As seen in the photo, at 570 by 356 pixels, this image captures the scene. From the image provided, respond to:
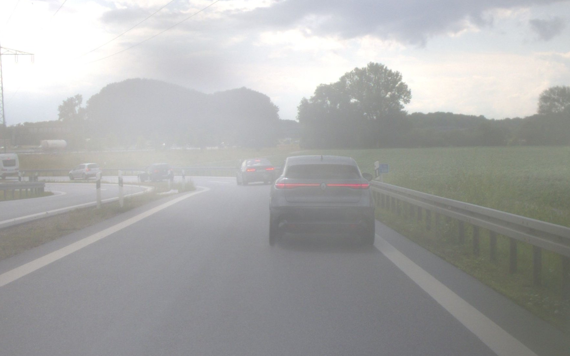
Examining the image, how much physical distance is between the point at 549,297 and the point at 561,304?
610mm

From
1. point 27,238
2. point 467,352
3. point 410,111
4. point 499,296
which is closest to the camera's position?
point 467,352

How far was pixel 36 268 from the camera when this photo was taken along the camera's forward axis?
48.0 feet

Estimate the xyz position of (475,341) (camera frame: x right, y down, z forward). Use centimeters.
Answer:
(155, 133, 910)

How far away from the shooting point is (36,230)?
22.7 m

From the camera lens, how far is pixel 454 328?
9701 mm

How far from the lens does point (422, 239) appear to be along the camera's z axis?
19.9m

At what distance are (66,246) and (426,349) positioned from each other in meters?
10.4

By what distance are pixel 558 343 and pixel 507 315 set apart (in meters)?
1.59

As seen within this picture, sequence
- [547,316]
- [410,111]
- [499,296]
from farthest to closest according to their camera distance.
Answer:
[410,111] → [499,296] → [547,316]

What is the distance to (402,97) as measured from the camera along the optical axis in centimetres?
3965

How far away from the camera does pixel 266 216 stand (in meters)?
17.3

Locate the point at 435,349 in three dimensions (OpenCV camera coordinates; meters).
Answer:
(1.18, 1.33, 8.71)

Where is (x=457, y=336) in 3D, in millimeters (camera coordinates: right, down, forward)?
(1443, 1324, 9340)

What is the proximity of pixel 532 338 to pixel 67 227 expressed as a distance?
50.7ft

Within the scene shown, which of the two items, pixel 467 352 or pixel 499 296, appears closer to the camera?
pixel 467 352

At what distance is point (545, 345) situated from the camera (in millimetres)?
9027

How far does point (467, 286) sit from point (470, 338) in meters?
3.57

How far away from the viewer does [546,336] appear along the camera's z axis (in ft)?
30.3

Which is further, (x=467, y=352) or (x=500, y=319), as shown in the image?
(x=500, y=319)

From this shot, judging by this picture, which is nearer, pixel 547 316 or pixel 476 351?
pixel 476 351

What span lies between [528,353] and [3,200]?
3860cm

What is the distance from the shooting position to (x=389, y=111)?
131ft
